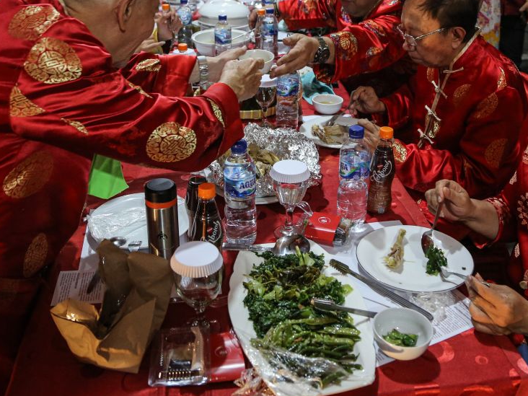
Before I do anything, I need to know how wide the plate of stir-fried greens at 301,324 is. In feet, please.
About 1 ft

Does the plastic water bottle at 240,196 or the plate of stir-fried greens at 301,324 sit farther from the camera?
The plastic water bottle

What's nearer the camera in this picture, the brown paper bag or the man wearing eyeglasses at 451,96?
The brown paper bag

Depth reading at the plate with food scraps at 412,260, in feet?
About 5 ft

